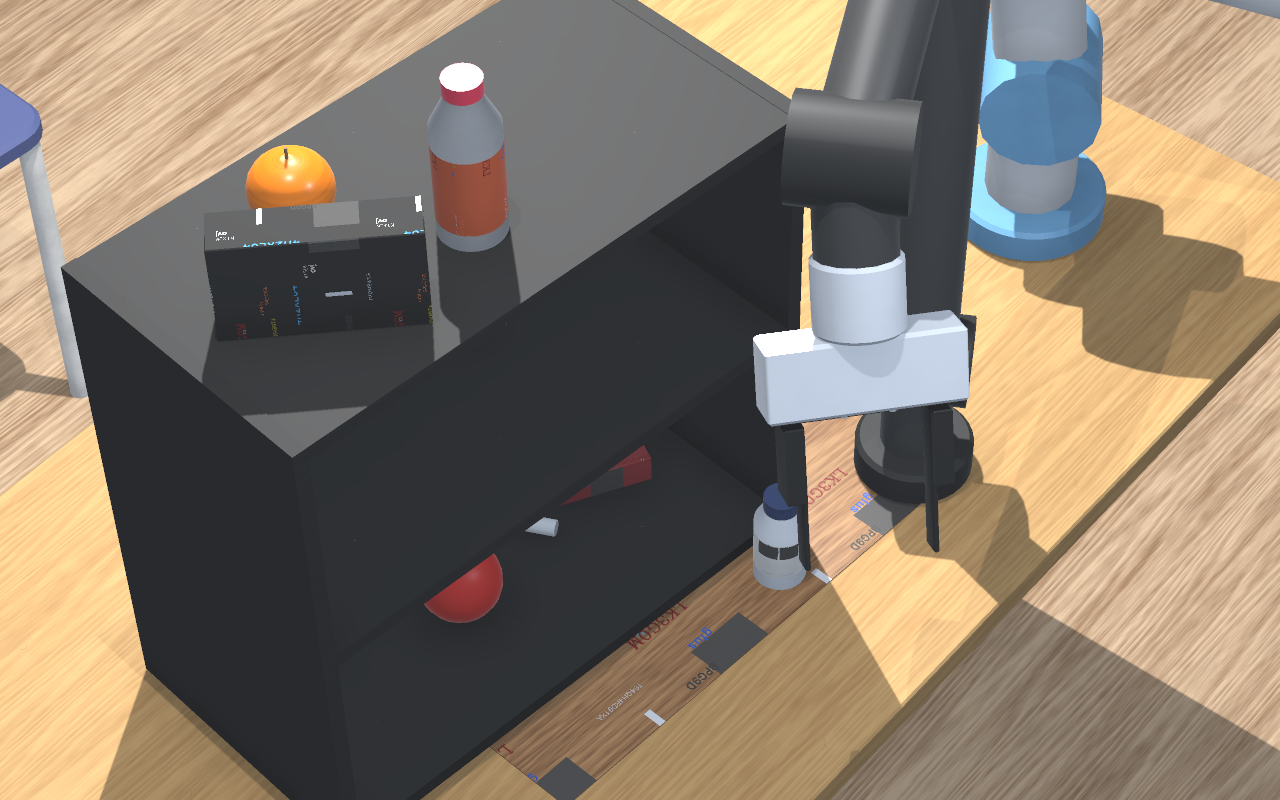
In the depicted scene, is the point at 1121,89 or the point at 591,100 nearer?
the point at 591,100

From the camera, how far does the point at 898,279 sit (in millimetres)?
2013

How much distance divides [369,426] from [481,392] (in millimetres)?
92

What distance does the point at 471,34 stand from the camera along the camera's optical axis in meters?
2.315

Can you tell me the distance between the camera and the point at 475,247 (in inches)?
84.56

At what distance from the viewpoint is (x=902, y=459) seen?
2.576 m

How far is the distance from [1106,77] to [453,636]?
2116 mm

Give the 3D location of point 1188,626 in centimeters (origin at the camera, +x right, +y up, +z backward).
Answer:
(65.6, -27.1, -363.1)

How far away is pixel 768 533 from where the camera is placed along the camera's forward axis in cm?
247.9

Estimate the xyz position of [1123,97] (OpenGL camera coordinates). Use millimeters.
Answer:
(683, 427, -4289)

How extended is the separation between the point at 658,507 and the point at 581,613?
131mm

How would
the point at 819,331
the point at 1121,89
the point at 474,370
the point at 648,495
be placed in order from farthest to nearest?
1. the point at 1121,89
2. the point at 648,495
3. the point at 474,370
4. the point at 819,331

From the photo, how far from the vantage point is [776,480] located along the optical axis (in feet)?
8.344

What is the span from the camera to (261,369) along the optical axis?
6.805ft

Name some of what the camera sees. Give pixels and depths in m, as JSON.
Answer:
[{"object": "bottle", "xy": [467, 163], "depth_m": 2.090}]

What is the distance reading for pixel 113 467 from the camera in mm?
2282

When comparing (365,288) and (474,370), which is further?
(474,370)

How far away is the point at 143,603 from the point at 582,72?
54.7 cm
